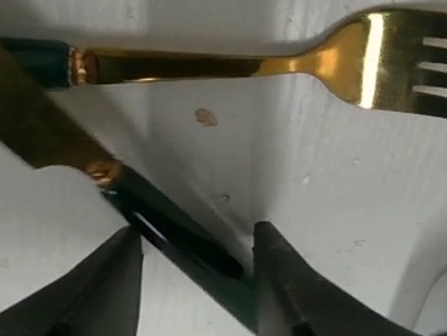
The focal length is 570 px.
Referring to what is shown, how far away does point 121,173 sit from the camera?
0.446 feet

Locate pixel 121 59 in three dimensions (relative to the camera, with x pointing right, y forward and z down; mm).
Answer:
(-21, 117, -23)

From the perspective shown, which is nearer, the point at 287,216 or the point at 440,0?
the point at 440,0

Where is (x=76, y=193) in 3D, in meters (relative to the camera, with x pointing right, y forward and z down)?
(-0.037, 0.140, 0.006)

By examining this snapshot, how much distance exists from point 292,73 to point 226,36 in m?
0.017

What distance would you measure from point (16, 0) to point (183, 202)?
62 mm

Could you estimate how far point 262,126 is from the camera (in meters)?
0.134

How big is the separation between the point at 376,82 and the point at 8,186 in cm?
9.0

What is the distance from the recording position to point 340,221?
6.04 inches

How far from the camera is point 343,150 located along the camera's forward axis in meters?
0.140

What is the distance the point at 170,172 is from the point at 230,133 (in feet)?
0.059

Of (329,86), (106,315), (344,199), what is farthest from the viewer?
(344,199)

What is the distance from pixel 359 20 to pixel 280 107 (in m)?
0.026

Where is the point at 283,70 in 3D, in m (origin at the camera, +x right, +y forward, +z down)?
(0.013, 0.123, -0.021)

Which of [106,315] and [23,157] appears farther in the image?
[23,157]

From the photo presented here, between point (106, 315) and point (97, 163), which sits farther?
point (97, 163)

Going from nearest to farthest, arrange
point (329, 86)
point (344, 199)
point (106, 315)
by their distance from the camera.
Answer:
point (106, 315)
point (329, 86)
point (344, 199)

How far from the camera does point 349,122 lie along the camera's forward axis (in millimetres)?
135

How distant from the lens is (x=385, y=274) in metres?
0.167

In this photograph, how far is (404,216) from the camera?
0.507ft

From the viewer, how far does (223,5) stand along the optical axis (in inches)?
4.55

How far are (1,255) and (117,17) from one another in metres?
0.074

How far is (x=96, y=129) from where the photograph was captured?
0.130m
